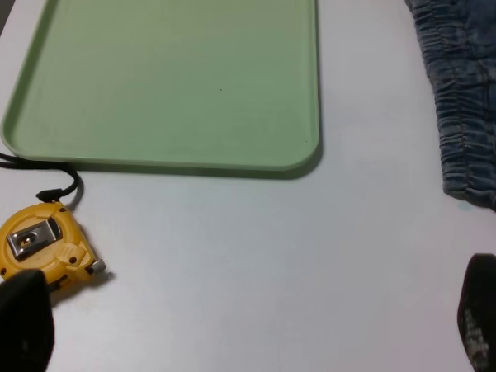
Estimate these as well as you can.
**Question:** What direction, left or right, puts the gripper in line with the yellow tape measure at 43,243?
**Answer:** Left.

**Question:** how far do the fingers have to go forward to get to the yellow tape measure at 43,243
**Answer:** 0.205 metres.

